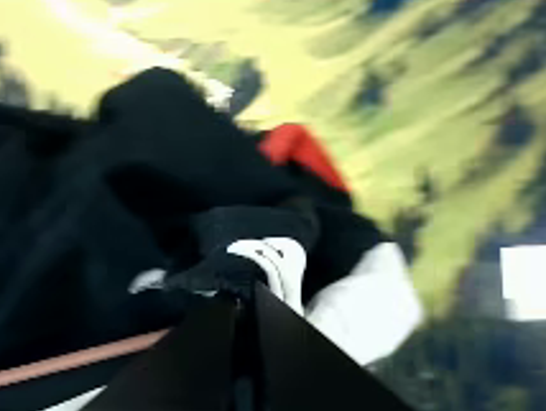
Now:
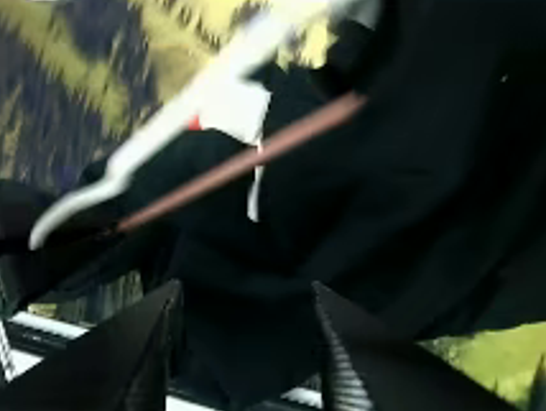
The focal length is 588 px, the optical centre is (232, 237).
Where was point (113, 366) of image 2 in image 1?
on the gripper
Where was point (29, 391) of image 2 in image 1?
on the gripper
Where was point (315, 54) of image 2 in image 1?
[25, 77]
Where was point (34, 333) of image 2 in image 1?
out of view
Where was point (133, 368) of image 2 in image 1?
on the gripper
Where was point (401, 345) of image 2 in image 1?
on the gripper
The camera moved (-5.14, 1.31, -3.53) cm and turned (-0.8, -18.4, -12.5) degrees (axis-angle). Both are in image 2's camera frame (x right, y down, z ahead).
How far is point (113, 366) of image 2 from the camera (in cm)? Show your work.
In image 1: it moves with the camera, so can't triangulate
Estimated depth ≈ 11.0 cm
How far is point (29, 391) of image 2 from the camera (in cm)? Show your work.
In image 1: it moves with the camera, so can't triangulate
Estimated depth ≈ 9.8 cm
